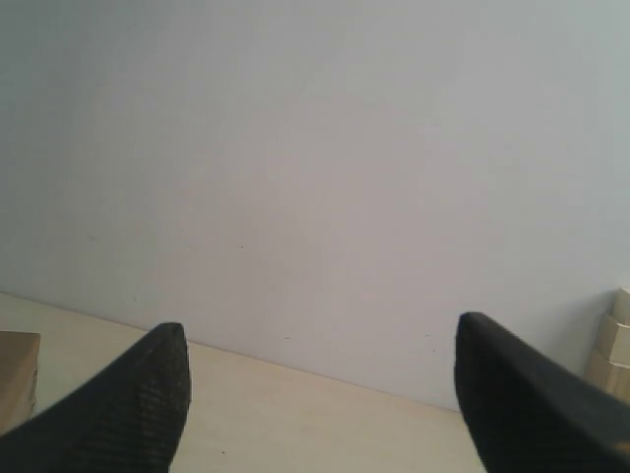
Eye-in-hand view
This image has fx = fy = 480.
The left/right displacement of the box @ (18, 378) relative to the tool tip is 0.237 m to the left.
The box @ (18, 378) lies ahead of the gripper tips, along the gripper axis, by 0.226 m.
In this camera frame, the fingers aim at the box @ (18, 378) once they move down.
